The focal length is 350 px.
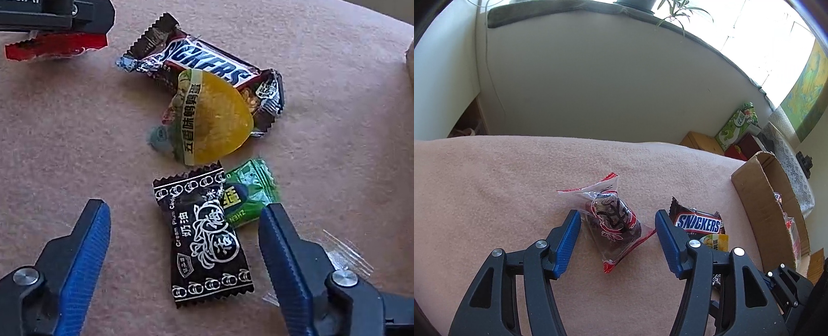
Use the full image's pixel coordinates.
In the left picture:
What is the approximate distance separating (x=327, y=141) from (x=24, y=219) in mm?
139

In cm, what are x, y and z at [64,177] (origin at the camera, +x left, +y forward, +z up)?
(6.1, 14.3, -0.5)

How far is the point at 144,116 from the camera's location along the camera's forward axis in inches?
6.29

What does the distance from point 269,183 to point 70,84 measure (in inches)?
4.36

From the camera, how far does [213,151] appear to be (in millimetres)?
138

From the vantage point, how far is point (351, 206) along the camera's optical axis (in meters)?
0.14

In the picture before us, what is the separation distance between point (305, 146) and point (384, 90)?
0.07 meters

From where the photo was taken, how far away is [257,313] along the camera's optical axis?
119 mm

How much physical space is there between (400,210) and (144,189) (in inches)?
4.45

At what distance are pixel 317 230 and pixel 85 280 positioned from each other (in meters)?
0.09

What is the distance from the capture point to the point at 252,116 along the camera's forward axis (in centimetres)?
14.3

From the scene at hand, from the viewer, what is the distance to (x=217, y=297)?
4.63 inches

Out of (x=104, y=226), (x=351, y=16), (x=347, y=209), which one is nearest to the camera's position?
(x=104, y=226)

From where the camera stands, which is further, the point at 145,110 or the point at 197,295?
the point at 145,110

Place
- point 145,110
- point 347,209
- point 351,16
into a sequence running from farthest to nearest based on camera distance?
point 351,16
point 145,110
point 347,209

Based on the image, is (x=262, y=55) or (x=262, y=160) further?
(x=262, y=55)

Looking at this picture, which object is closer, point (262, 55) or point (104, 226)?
point (104, 226)

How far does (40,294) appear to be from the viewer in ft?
0.24

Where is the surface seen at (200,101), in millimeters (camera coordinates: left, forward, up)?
(3, 139, 27)

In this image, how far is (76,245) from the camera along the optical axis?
0.301 feet

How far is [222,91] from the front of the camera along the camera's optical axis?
13.7 centimetres

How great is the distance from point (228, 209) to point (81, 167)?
66 mm

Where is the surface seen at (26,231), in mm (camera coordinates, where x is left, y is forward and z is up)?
(73, 130, -28)
